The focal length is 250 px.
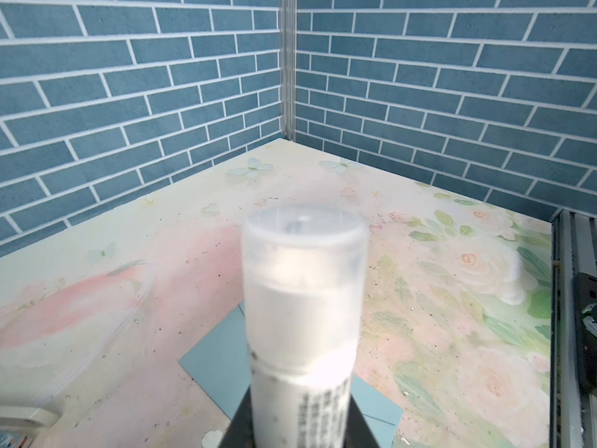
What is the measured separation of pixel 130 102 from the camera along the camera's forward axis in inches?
19.58

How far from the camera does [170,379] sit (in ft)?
0.855

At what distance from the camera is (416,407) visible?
0.246m

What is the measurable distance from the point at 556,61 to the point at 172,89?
2.353 ft

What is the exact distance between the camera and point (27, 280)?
14.29 inches

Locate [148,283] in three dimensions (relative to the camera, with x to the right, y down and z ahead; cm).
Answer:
(-22.2, 8.3, 36.3)

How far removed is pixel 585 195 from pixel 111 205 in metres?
0.959

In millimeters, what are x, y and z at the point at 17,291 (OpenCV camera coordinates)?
(-405, 89, 349)

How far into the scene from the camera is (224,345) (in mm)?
292

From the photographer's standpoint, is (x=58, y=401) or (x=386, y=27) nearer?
(x=58, y=401)

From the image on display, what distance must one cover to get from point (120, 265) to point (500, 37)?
75.9 centimetres

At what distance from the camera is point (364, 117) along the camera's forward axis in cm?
71.1

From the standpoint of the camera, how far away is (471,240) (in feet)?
1.487

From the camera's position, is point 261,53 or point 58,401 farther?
point 261,53

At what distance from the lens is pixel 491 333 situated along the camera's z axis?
12.33 inches

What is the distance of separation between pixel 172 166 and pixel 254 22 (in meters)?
0.389

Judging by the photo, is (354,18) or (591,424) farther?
(354,18)

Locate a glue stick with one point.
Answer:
(301,311)
